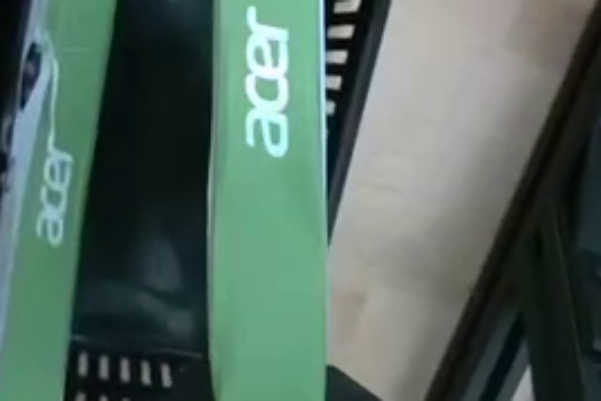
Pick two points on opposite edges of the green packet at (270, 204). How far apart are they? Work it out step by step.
True span ~ 1.5 cm
Opposite edges: (211, 204), (326, 204)
Apparent span = 326 - 211 = 115 px
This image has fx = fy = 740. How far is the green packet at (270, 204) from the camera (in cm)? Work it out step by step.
Depth = focal length * true span / apparent span = 740 * 1.5 / 115 = 9.7 cm
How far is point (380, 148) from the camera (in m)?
0.251
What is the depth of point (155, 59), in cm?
22.9
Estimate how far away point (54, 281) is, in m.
0.158
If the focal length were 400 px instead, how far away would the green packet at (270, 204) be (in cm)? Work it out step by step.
Depth = focal length * true span / apparent span = 400 * 1.5 / 115 = 5.2 cm
